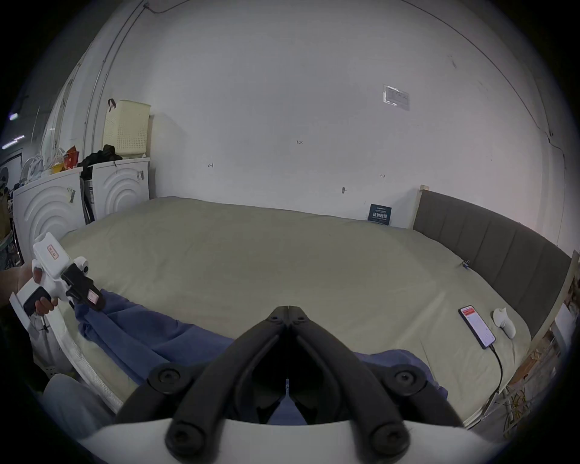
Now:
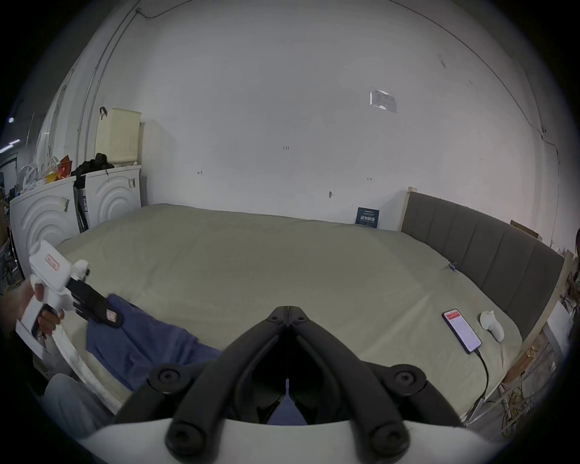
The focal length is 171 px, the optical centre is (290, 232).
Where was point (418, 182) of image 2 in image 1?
[429, 180]
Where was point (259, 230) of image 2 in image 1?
[273, 224]
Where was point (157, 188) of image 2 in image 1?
[166, 181]
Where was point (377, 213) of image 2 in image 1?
[389, 210]
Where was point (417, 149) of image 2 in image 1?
[428, 148]
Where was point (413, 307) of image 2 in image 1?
[430, 303]
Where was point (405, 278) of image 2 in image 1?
[421, 275]
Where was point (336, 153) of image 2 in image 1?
[349, 148]
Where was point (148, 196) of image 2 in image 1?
[157, 188]
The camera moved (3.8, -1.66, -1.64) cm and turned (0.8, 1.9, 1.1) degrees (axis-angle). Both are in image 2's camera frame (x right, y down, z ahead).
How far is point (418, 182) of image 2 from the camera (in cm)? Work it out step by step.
In image 1: (429, 180)
Lens distortion: too large to triangulate
Depth by eye ≈ 105.8 cm
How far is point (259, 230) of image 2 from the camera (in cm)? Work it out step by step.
In image 1: (273, 224)
Lens distortion: small
Without the rotation = (273, 224) rotated by (-0.8, -1.9, -1.1) degrees = (267, 227)
Parallax in x = 267 − 259 = 8 px, too small to triangulate
Depth by eye ≈ 83.5 cm
